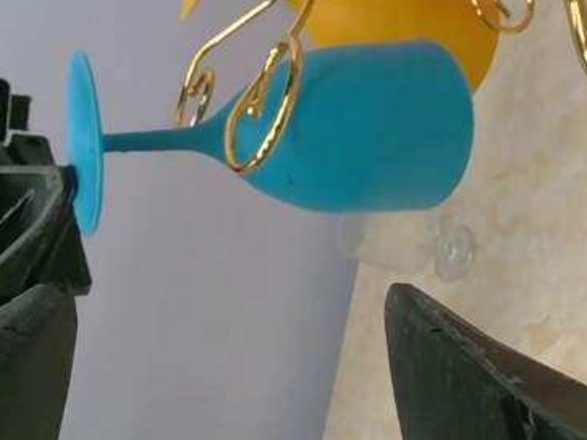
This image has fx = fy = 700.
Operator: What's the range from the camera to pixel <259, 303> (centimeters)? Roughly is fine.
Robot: 88 cm
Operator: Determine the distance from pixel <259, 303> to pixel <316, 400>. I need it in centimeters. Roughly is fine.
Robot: 14 cm
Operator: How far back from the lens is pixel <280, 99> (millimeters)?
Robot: 301 mm
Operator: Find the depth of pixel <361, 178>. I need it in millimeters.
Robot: 323 mm
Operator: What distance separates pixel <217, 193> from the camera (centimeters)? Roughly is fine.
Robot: 87 cm
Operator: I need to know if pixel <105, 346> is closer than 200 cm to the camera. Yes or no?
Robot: yes
